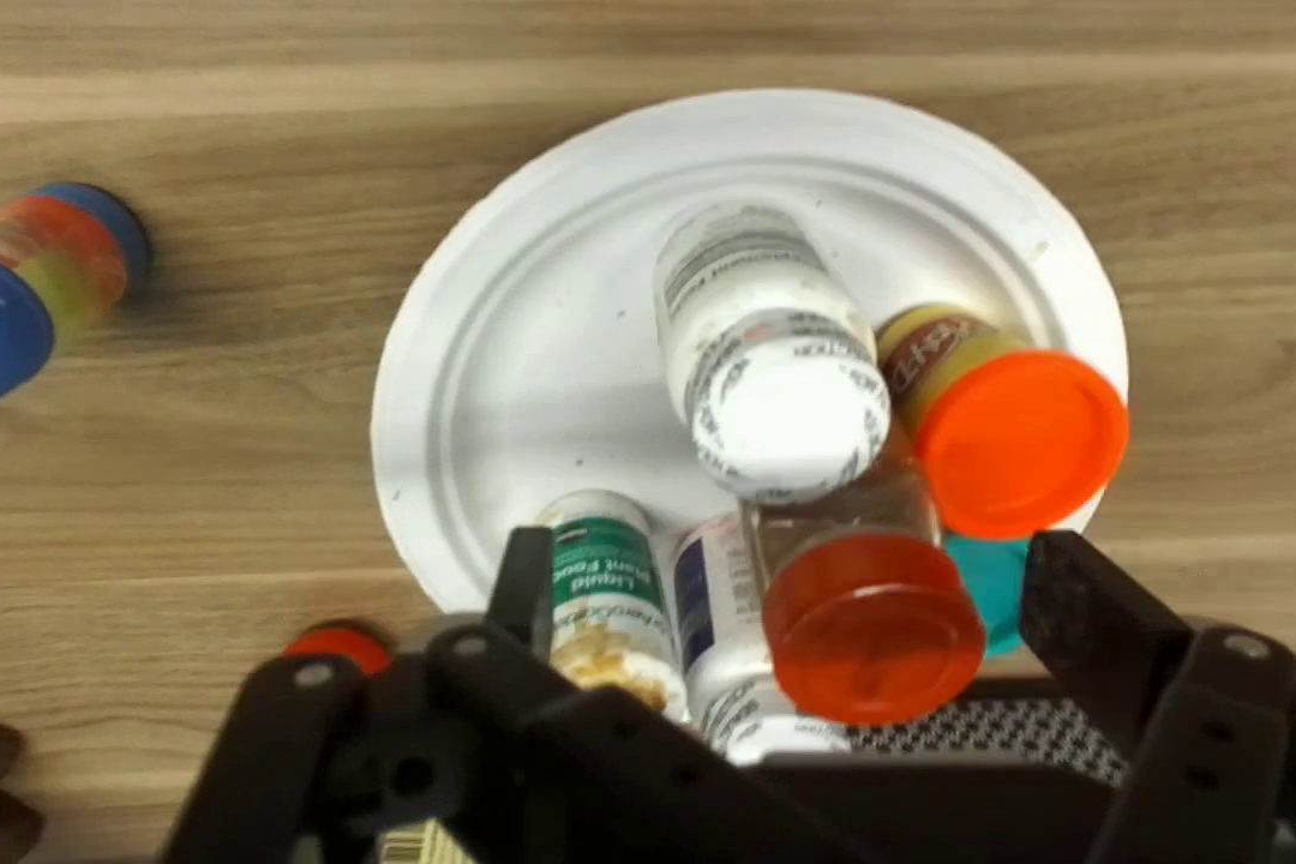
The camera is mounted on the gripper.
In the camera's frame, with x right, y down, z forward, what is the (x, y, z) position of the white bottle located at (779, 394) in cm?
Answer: (3.0, -0.8, 17.0)
